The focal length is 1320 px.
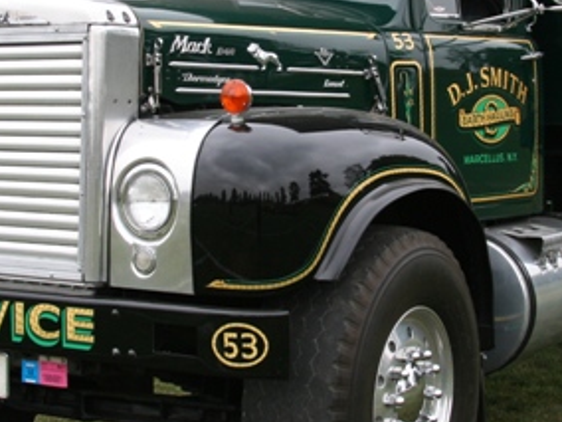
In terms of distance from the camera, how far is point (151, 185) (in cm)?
419

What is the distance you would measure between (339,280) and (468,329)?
78 cm

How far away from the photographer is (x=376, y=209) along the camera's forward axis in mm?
4275

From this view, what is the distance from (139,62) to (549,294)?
7.69 feet

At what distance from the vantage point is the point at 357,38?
5.18 meters

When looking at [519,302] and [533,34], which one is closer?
[519,302]

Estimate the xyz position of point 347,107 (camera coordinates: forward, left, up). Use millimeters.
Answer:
(5113, -258, 401)

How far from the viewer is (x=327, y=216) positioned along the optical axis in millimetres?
4114

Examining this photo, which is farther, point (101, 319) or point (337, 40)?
point (337, 40)

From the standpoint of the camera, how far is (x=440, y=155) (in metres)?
4.79

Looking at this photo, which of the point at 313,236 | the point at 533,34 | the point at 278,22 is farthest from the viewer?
the point at 533,34

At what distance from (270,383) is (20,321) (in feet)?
2.75

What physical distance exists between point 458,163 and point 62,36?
6.71 feet

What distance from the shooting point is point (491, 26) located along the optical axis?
602 centimetres

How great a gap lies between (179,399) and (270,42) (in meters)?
1.34

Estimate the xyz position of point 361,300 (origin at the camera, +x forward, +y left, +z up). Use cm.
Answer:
(424, -26, -28)

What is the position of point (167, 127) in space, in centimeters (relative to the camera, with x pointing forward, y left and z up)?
(428, 37, 27)

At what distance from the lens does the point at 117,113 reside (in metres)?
4.34

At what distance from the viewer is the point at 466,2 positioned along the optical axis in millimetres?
5975

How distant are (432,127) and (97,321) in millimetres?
1966

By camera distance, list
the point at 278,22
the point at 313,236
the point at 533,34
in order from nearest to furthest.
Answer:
the point at 313,236 → the point at 278,22 → the point at 533,34

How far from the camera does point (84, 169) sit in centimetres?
429

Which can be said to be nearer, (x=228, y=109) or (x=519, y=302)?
(x=228, y=109)
